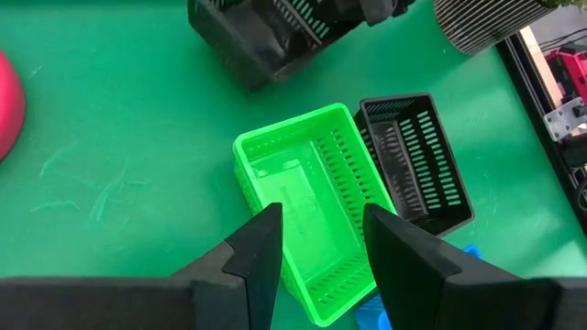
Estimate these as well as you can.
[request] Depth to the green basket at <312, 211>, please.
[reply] 29.6 cm
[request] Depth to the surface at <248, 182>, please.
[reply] 22.3 cm
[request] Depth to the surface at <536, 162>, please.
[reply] 52.0 cm
